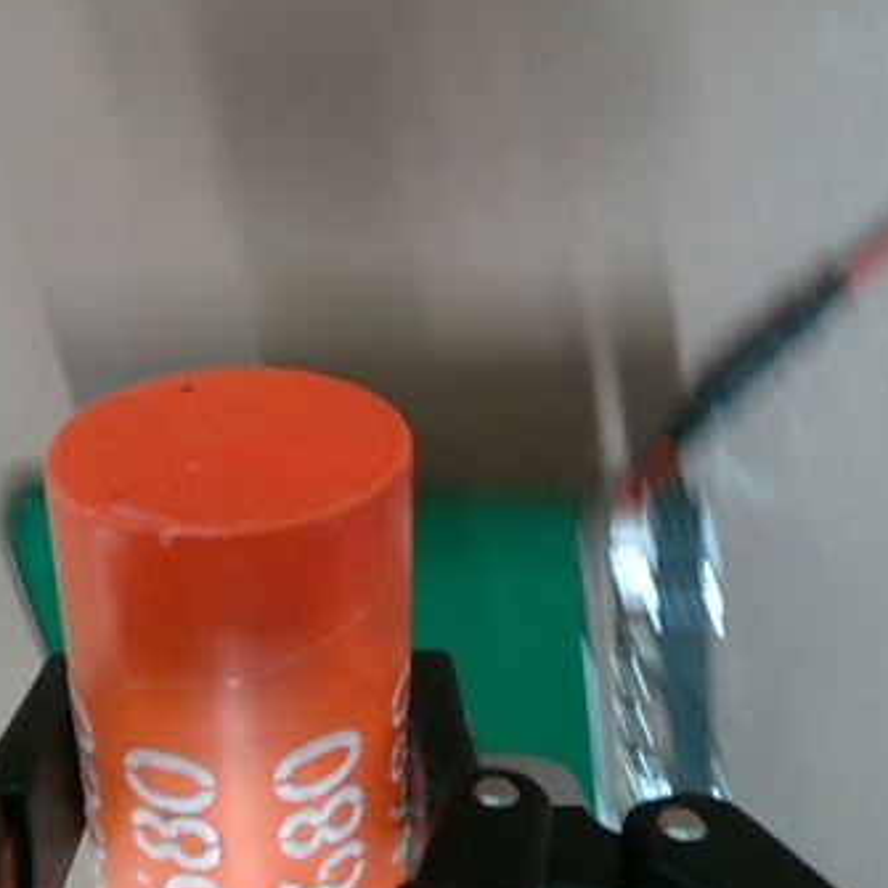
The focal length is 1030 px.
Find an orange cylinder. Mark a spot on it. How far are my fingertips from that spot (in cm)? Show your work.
Where the fingertips would meet: pixel (251, 707), depth ≈ 16.4 cm
Orange cylinder: pixel (229, 504), depth ≈ 10.5 cm
Ahead = object depth − fingertip depth = 10.5 − 16.4 = -5.9 cm
Right of the fingertips ≈ 0.2 cm
Down from the fingertips ≈ -4.3 cm
Straight-line distance = √(ahead² + right² + down²) = √((-5.9)² + 0.2² + (-4.3)²) = 7.3 cm
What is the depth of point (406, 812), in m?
0.134
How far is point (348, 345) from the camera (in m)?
0.294
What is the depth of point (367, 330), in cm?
29.0
